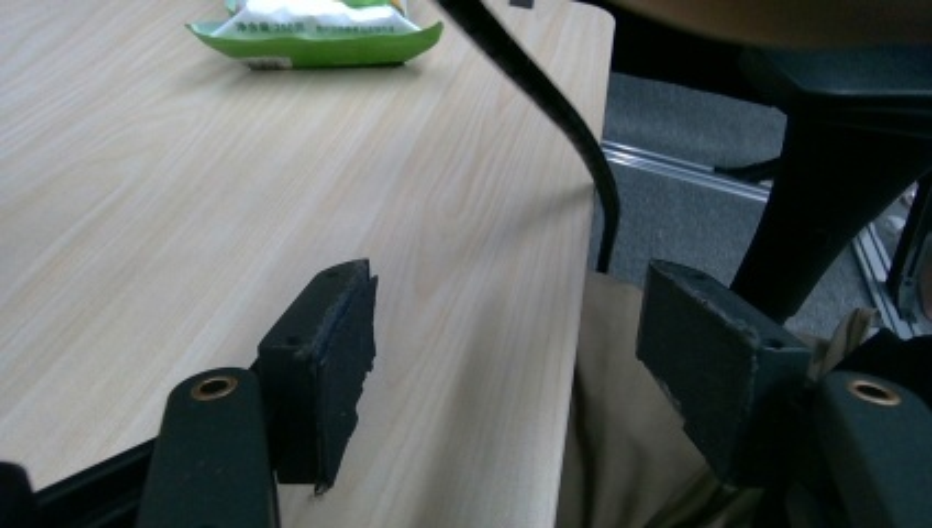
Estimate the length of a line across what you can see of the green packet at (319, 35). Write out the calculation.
Physical span ≈ 14.0 cm
Edge pixels: (196, 35), (438, 35)
Apparent span = 438 - 196 = 242 px
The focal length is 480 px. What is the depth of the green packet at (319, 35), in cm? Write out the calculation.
Distance from the camera = focal length · physical span / apparent span = 480 · 14.0 / 242 = 27.8 cm
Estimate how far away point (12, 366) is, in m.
0.171
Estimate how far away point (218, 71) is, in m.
0.300
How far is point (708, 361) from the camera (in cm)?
8.0
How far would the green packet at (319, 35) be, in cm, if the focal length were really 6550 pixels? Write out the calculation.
Distance from the camera = focal length · physical span / apparent span = 6550 · 14.0 / 242 = 378.9 cm
